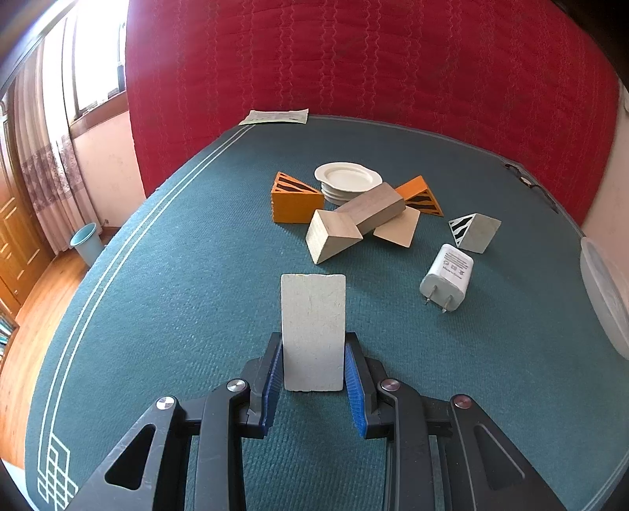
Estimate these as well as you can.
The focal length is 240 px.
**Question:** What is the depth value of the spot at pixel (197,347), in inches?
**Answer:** 5.0

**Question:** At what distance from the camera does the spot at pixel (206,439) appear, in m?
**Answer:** 0.050

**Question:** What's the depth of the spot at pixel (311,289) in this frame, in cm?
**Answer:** 10.9

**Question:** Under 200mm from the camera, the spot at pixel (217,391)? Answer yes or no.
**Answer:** Yes.

